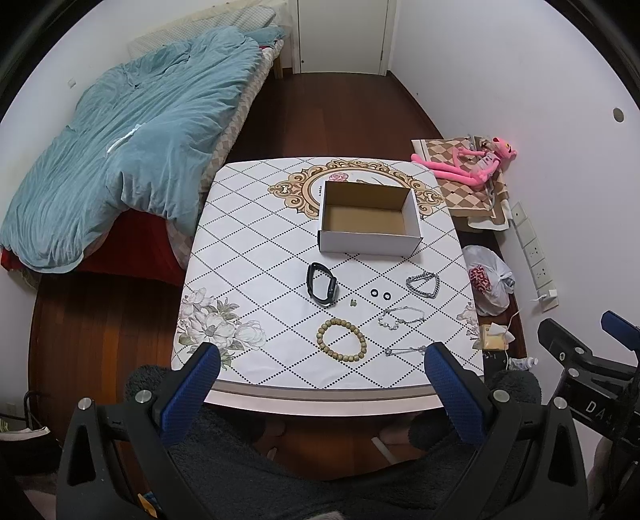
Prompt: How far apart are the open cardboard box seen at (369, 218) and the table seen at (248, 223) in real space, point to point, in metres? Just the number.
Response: 0.251

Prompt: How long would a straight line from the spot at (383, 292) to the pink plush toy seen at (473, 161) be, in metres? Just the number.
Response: 0.918

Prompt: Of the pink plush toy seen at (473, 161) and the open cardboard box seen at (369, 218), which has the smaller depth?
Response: open cardboard box

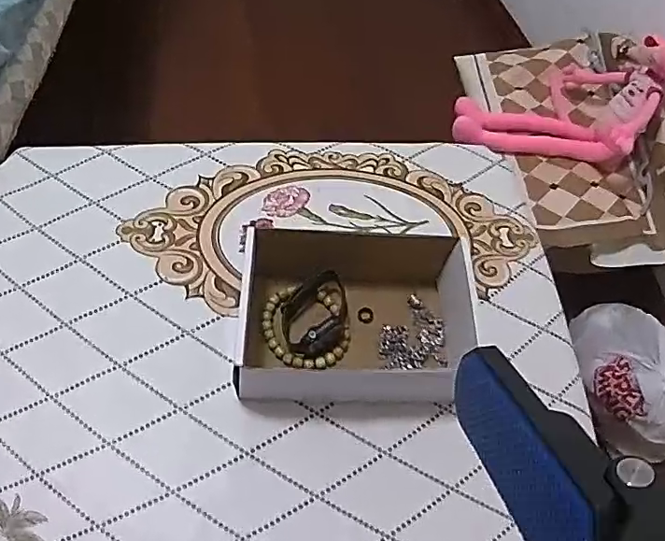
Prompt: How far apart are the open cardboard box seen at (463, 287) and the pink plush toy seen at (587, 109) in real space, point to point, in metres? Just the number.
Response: 0.772

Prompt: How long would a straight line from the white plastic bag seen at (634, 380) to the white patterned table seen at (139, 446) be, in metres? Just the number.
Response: 0.717

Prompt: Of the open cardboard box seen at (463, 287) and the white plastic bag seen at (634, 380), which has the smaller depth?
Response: open cardboard box

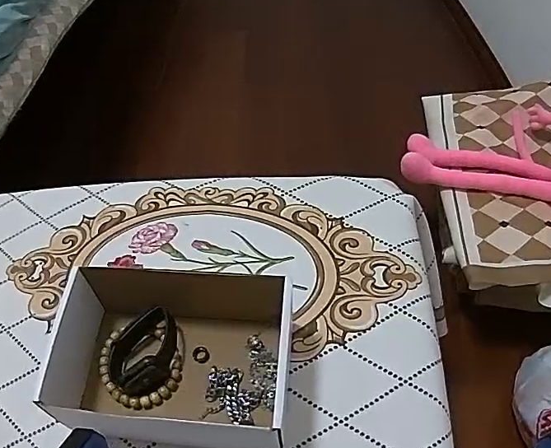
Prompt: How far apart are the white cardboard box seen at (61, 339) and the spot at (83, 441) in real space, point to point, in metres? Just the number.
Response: 0.295

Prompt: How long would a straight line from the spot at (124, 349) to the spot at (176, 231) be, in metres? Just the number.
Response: 0.141

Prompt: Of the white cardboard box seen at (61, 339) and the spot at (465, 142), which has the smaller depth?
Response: white cardboard box seen at (61, 339)

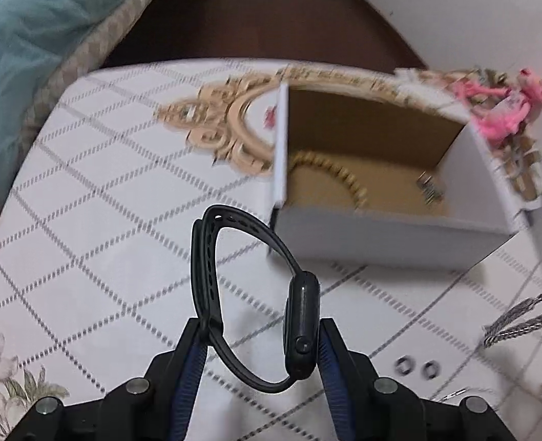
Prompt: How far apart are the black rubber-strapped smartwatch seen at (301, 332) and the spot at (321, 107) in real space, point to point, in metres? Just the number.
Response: 0.197

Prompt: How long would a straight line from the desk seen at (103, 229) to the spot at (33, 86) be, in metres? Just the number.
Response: 0.242

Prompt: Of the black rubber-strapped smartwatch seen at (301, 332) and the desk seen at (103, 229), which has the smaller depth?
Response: black rubber-strapped smartwatch

